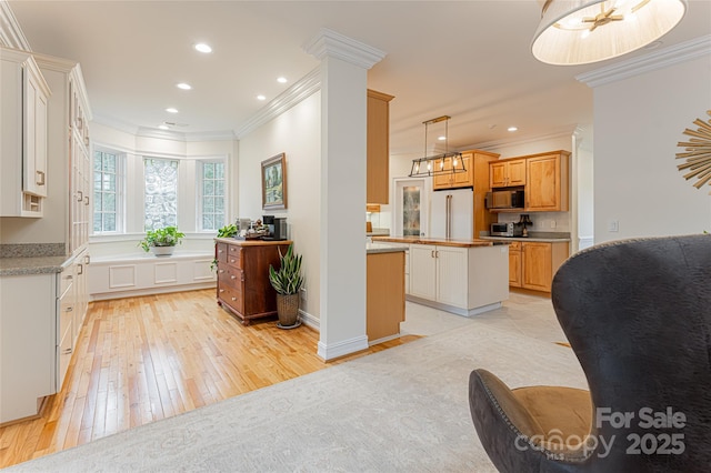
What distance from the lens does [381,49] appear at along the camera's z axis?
9.52 ft

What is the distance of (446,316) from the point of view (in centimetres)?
411

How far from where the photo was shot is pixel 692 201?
2.81 meters

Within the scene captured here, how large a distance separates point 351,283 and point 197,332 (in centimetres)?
185

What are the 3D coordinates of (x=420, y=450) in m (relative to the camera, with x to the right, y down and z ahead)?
(0.33, 1.09, 1.67)

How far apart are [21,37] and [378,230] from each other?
6122mm

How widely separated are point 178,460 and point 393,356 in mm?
1735

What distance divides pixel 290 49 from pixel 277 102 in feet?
4.29

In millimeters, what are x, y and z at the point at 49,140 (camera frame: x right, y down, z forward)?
(-2515, -790, 2686)

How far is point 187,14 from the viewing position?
8.08 ft

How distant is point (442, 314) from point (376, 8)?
11.1ft

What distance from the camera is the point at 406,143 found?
6.48 m

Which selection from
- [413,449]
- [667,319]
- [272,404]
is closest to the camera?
[667,319]

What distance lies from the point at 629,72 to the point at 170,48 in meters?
4.28

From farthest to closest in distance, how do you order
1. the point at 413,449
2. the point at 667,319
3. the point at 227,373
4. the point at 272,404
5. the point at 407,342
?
the point at 407,342, the point at 227,373, the point at 272,404, the point at 413,449, the point at 667,319

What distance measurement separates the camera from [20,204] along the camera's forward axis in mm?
2193

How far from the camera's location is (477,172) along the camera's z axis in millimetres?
6074

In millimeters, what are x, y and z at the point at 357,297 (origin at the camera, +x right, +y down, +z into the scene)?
(15, 549, 2965)

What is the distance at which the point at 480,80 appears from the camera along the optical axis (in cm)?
357

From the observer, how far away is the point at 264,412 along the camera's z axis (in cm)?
202

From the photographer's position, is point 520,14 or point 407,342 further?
point 407,342

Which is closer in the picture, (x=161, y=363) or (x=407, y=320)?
(x=161, y=363)

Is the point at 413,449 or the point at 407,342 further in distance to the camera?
the point at 407,342
